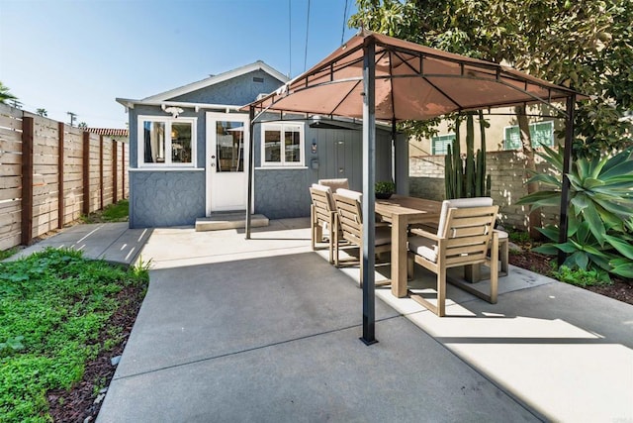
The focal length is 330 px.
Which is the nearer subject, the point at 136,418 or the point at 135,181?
the point at 136,418

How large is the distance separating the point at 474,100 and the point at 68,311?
5.73 m

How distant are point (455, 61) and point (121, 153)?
11.2 m

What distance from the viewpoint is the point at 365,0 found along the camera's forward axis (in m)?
5.09

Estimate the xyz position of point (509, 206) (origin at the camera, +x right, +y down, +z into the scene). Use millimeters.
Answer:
(3749, -96, 6406)

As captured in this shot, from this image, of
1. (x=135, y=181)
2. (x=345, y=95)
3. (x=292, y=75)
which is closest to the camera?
(x=345, y=95)

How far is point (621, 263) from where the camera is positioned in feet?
12.1

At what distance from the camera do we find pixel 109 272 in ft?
12.9

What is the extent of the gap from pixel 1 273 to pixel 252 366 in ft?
10.9

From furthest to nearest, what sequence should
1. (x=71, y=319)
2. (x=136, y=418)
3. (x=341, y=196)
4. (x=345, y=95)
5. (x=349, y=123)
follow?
(x=349, y=123) > (x=345, y=95) > (x=341, y=196) > (x=71, y=319) > (x=136, y=418)

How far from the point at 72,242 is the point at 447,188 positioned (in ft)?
20.9

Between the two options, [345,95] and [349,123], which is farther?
[349,123]

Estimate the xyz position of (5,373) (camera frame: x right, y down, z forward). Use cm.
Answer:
(-191, 100, 203)

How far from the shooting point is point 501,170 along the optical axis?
6.52m

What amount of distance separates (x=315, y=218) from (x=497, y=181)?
397cm

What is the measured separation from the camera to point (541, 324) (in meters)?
2.78

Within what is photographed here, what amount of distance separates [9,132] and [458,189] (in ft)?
22.3

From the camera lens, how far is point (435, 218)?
3.56 meters

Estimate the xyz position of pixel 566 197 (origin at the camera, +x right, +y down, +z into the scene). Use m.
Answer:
(3.11, -0.17, 4.12)

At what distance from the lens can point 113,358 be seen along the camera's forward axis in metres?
2.35

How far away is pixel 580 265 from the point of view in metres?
3.93

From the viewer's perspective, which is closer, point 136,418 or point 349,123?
point 136,418

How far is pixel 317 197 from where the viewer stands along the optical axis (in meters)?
4.83
